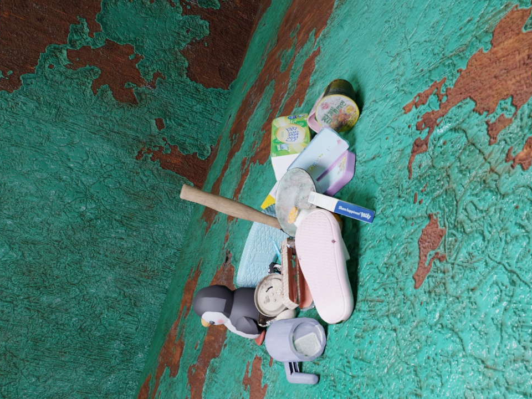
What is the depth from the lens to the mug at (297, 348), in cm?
96.2
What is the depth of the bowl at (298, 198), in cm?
115.3
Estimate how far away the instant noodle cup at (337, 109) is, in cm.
118.4
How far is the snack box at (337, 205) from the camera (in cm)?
98.2
